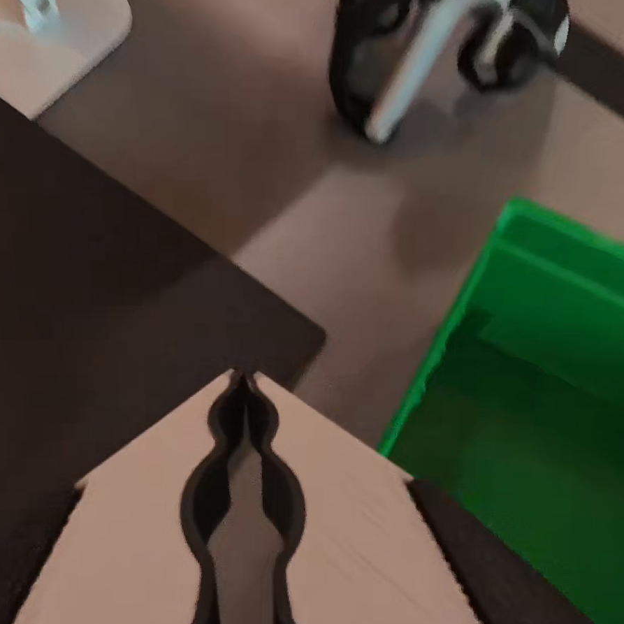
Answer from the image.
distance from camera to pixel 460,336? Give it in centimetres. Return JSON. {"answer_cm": 36.3}
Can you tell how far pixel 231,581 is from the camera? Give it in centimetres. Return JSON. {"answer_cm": 28.6}
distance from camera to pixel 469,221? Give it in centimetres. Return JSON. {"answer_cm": 40.5}
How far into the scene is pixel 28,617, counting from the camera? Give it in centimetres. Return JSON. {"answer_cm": 6.2}
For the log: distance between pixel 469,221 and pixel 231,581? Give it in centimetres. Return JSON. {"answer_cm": 27.5}
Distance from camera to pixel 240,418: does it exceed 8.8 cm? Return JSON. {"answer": true}
